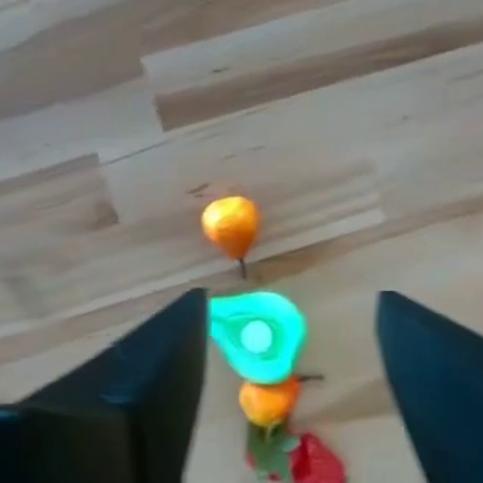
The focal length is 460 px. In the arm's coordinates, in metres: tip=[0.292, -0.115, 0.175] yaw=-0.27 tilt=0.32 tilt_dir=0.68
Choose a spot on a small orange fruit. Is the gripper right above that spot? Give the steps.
Small orange fruit: at (230, 225)
Going straight down, the gripper lands at: (219, 245)
Error right in the picture ≈ 0.006 m
Error up in the picture ≈ 0.011 m
Picture right, in the arm's axes = (cos(yaw), sin(yaw)) = (cos(-0.27), sin(-0.27)) = (0.964, -0.267)
Picture up, in the arm's axes = (-sin(yaw), cos(yaw)) = (0.267, 0.964)
Move = error right * picture right + error up * picture up = 0.006 * (0.964, -0.267) + 0.011 * (0.267, 0.964) = (0.009, 0.009) m
New position = tip + move = (0.292, -0.115) + (0.009, 0.009) = (0.301, -0.106) m
Distance to move = sqrt(0.009^2 + 0.009^2) = 0.013 m
Lined up (within 0.02 m)? 0.013 < 0.02, so yes
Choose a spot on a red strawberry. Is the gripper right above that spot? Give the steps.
Red strawberry: at (309, 461)
Going straight down, the gripper lands at: (219, 245)
Error right in the picture ≈ 0.052 m
Error up in the picture ≈ -0.129 m
Picture right, in the arm's axes = (cos(yaw), sin(yaw)) = (cos(-0.27), sin(-0.27)) = (0.964, -0.267)
Picture up, in the arm's axes = (-sin(yaw), cos(yaw)) = (0.267, 0.964)
Move = error right * picture right + error up * picture up = 0.052 * (0.964, -0.267) + (-0.129) * (0.267, 0.964) = (0.016, -0.138) m
New position = tip + move = (0.292, -0.115) + (0.016, -0.138) = (0.308, -0.253) m
Distance to move = sqrt(0.016^2 + (-0.138)^2) = 0.139 m
Lined up (within 0.02 m)? 0.139 >= 0.02, so no
